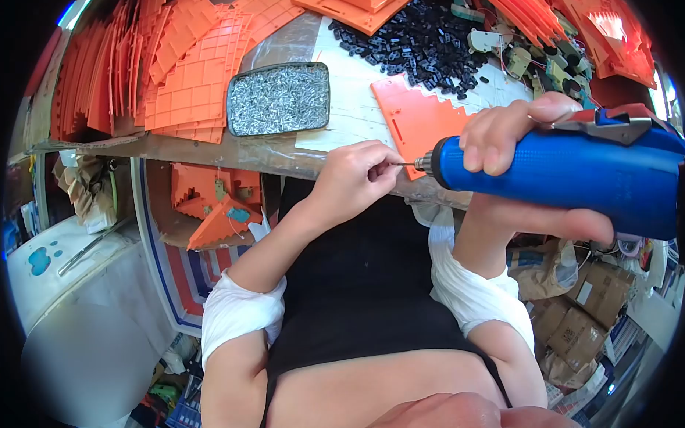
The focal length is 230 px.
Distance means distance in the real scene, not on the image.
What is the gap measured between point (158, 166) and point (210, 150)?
546 millimetres

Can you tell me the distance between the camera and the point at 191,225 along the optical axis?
674 mm

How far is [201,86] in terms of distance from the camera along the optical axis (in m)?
0.22

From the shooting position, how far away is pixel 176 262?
0.82 meters

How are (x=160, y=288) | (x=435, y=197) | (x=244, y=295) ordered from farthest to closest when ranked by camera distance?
(x=160, y=288) > (x=435, y=197) > (x=244, y=295)

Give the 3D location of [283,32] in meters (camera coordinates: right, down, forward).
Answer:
(-0.086, -0.254, 0.233)

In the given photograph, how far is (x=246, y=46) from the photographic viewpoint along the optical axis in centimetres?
22.0

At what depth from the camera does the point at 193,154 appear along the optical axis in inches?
10.76

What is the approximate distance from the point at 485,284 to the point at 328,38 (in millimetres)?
382

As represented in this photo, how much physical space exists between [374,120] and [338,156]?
9.2cm

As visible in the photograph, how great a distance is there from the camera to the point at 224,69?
8.77 inches

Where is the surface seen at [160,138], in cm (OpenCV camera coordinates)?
(-29.0, -11.9, 25.6)

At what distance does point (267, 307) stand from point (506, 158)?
11.51 inches

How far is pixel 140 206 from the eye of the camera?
1.904 feet

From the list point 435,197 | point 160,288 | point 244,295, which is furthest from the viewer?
point 160,288

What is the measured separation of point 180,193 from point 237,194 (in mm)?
203

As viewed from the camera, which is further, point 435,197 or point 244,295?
point 435,197

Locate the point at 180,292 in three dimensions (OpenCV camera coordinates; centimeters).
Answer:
(-77.8, 37.2, 83.0)

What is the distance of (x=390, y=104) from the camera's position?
0.838ft

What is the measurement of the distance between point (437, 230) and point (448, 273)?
135mm

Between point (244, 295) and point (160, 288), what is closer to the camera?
point (244, 295)

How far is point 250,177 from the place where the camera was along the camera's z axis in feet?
1.77
